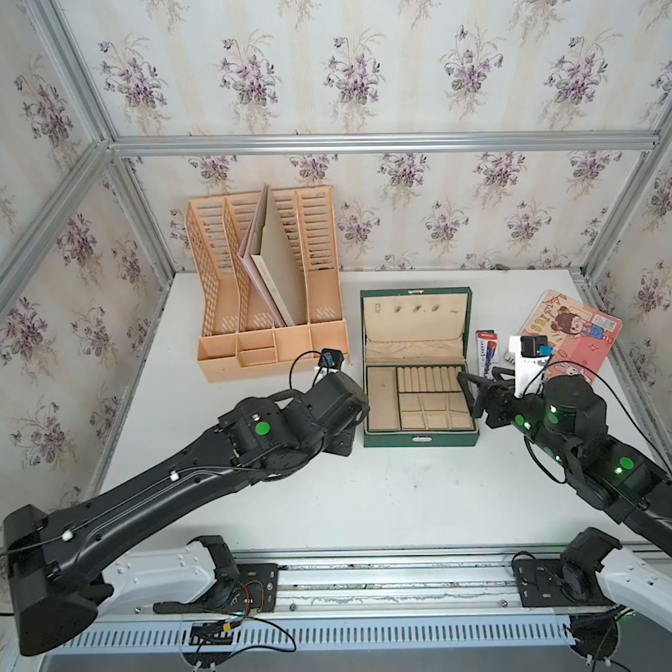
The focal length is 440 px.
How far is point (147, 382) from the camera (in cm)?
101.9
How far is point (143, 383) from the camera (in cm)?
102.7
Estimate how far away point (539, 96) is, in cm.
93.1
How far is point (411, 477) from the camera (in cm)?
87.2
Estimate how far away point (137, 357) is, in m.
1.10
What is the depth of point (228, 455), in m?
0.46
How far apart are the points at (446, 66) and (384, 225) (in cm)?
39.7
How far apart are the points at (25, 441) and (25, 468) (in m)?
0.05
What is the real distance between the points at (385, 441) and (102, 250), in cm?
73.7
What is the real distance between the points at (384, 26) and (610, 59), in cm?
44.8
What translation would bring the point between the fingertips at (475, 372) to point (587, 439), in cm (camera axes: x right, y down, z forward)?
8.4, 5.3, -20.7
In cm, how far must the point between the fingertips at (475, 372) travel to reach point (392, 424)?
23.7
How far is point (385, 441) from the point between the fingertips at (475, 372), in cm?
25.5
